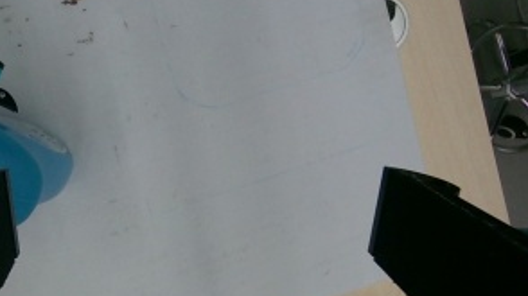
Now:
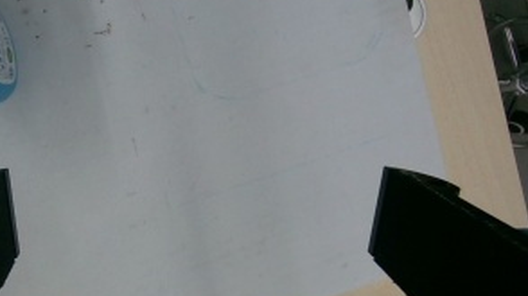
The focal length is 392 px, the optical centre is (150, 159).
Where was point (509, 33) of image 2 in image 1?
[500, 38]
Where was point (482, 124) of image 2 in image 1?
[464, 132]
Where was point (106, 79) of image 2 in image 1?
[89, 88]
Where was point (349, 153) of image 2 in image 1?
[331, 161]
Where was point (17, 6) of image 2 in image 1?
[0, 14]
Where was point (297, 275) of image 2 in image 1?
[279, 282]
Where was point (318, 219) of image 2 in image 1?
[300, 227]
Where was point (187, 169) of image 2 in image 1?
[170, 177]
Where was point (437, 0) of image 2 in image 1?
[419, 10]
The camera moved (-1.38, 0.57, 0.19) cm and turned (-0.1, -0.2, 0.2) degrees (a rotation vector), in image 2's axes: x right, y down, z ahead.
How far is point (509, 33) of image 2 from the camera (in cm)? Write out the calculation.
In image 1: (500, 38)
Lens distortion: small
With the camera's turn undone = (500, 38) rotated by (0.1, 0.2, -0.2) degrees = (502, 36)
Parallax in x = 502 − 509 = -7 px, too small to triangulate
Depth by eye ≈ 91.2 cm
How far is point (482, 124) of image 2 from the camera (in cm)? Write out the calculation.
In image 1: (464, 132)
Lens distortion: small
With the camera's turn undone = (464, 132) rotated by (0.1, 0.2, -0.2) degrees = (466, 130)
Parallax in x = 466 − 482 = -16 px
Pixels from centre = 466 − 150 = 316 px
Depth = (focal length × move right − pixels from centre × move ahead) / parallax = (392 × (-1.38) − 316 × 0.19) / (-16) = (-540.96 − 60.04) / (-16) = -601 / (-16) = 37.6 cm
